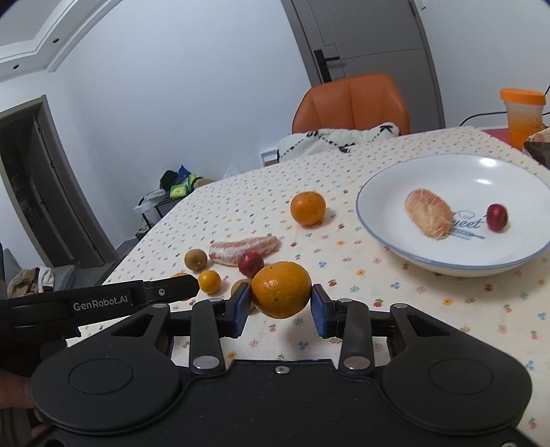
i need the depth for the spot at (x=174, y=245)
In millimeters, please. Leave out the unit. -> 379
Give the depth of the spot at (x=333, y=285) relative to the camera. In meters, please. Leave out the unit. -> 0.206
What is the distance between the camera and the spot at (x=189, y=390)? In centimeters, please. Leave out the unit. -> 4.6
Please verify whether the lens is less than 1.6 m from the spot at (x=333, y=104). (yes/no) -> Yes.
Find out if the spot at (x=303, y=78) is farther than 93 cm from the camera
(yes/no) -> Yes.
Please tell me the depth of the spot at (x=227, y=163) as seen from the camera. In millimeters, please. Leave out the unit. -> 1885
